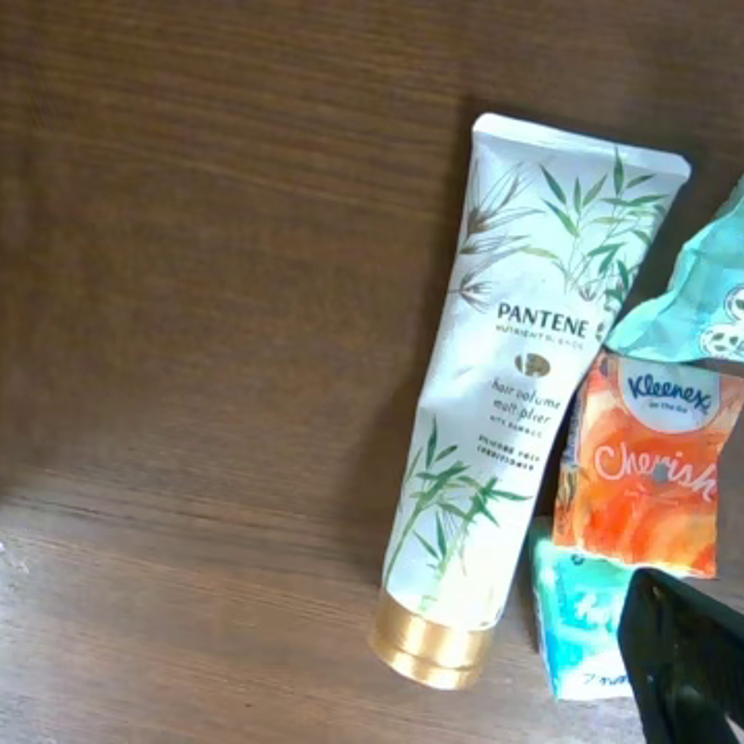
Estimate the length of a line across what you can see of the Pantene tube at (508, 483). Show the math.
Actual size ≈ 21.3 cm
Edge pixels: (464, 687), (584, 138)
Size in pixels = √((584 - 464)² + (687 - 138)²) = 562 px
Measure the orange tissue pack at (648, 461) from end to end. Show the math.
Actual size ≈ 7.3 cm
Edge pixels: (630, 565), (666, 364)
Size in pixels = √((666 - 630)² + (565 - 364)²) = 204 px
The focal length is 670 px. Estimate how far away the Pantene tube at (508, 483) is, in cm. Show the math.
Depth = focal length × actual size / size in pixels = 670 × 21.3 / 562 = 25.4 cm
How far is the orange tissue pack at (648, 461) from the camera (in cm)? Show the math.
Depth = focal length × actual size / size in pixels = 670 × 7.3 / 204 = 24.0 cm
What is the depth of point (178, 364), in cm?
29.1
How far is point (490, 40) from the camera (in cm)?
24.4
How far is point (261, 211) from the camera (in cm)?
27.0
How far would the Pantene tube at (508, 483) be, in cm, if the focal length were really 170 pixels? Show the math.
Depth = focal length × actual size / size in pixels = 170 × 21.3 / 562 = 6.4 cm
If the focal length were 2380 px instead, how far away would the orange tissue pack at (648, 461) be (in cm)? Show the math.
Depth = focal length × actual size / size in pixels = 2380 × 7.3 / 204 = 85.2 cm
